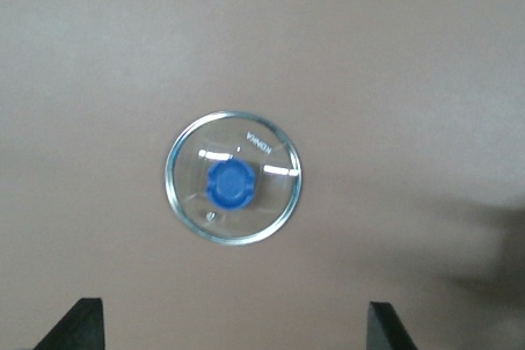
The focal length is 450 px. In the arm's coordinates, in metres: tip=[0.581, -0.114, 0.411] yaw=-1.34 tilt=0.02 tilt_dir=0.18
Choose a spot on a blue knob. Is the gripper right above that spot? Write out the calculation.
Blue knob: at (231, 187)
Spot straight below the gripper: (256, 183)
Gap right in the picture: about -0.029 m
Gap up in the picture: about 0.003 m
Picture right, in the arm's axes = (cos(yaw), sin(yaw)) = (cos(-1.34), sin(-1.34)) = (0.229, -0.973)
Picture up, in the arm's axes = (-sin(yaw), cos(yaw)) = (0.973, 0.229)
Move = gap right * picture right + gap up * picture up = -0.029 * (0.229, -0.973) + 0.003 * (0.973, 0.229) = (-0.004, 0.029) m
Target = tip + move = (0.581, -0.114) + (-0.004, 0.029) = (0.577, -0.085) m
Length of the move = sqrt((-0.004)^2 + 0.029^2) = 0.029 m
Lined up (within 0.02 m)? 0.029 >= 0.02, so no
